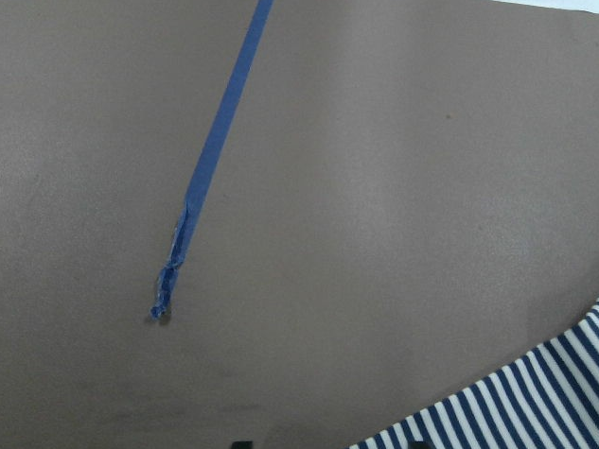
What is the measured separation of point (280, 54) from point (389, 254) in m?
0.146

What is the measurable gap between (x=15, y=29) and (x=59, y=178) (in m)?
0.133

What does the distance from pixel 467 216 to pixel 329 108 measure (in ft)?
0.313

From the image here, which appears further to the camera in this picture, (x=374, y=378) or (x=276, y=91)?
(x=276, y=91)

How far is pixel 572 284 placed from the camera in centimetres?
19.3

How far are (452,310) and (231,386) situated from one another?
96 mm

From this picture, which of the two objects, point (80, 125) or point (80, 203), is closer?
point (80, 203)

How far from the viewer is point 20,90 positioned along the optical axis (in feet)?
0.824

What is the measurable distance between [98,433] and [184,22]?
0.242 metres

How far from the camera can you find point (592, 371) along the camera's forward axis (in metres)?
0.164

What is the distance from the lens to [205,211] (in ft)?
0.690

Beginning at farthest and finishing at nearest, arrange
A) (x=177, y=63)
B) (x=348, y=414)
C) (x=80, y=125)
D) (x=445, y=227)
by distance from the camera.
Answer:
(x=177, y=63) > (x=80, y=125) > (x=445, y=227) > (x=348, y=414)

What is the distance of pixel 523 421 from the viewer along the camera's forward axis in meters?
0.163

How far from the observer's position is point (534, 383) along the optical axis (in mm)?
171

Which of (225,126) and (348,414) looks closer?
(348,414)

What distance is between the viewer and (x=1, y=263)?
0.195 metres

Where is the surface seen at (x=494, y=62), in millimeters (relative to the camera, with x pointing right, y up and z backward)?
(119, 99, -268)

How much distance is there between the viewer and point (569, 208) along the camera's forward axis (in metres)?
0.214

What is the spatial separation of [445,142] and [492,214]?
4.8 cm

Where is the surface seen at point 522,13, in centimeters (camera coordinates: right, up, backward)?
(15.0, 14.2, -29.5)

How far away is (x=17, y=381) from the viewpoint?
16.9cm

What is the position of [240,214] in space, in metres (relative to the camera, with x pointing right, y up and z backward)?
(-0.028, 0.005, -0.209)

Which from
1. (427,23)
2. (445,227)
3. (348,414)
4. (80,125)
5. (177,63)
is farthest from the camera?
(427,23)
